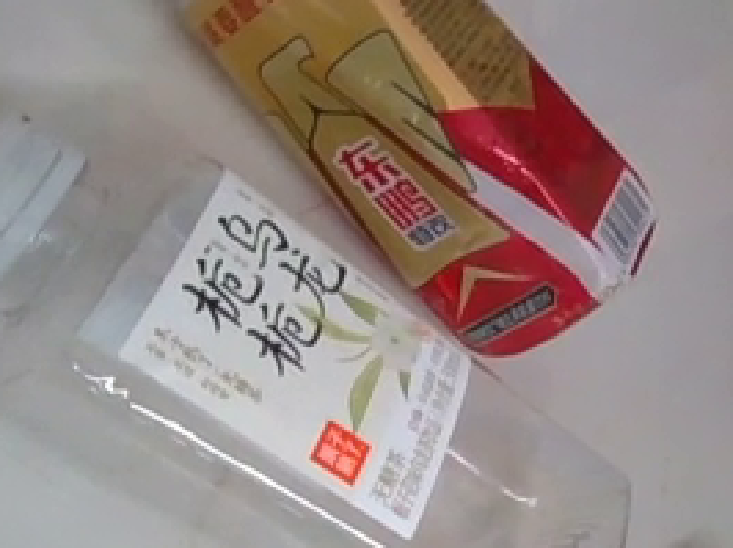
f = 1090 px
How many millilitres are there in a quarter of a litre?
250 millilitres
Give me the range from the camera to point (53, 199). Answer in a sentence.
The z-distance from the camera to point (53, 199) is 0.238 meters.
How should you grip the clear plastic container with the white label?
Gently, so it isn't crushed
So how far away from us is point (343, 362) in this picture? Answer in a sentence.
Looking through the camera, point (343, 362) is about 0.260 meters away.
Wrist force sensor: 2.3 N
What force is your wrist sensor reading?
2.3 N
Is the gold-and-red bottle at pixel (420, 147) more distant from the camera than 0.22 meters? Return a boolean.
True
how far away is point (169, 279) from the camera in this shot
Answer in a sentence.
The distance from the camera to point (169, 279) is 0.241 meters.
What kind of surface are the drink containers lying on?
A plain, pale surface
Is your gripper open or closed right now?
I can't tell, because my gripper isn't clearly visible in this photo.
